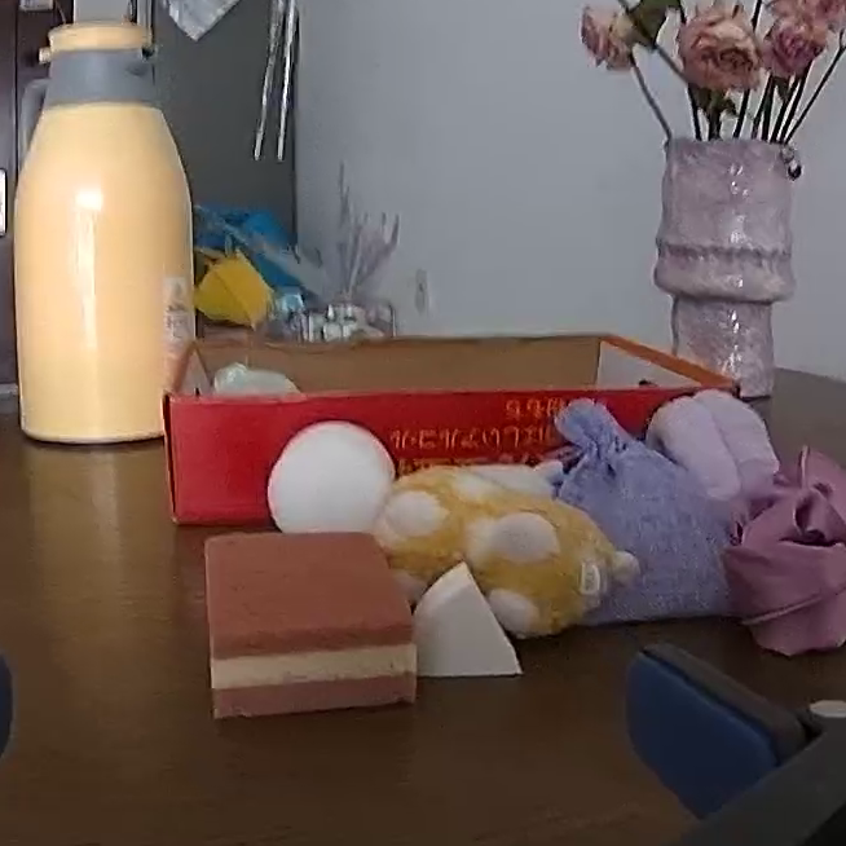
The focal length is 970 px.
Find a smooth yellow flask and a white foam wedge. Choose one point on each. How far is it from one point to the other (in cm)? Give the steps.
Smooth yellow flask: at (104, 250), depth: about 67.7 cm
White foam wedge: at (466, 631), depth: about 34.2 cm
Gap in the image plane: about 28.7 cm
Depth gap = 67.7 - 34.2 = 33.5 cm
Total distance = sqrt(gap in the image plane^2 + depth gap^2) = sqrt(28.7^2 + 33.5^2) = 44.1 cm
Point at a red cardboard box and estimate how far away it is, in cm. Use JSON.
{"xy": [395, 444], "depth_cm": 51.3}
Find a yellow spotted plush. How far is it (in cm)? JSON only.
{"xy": [505, 547], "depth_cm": 35.7}
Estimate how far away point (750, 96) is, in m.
0.807
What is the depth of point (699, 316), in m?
0.855
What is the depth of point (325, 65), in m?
2.900
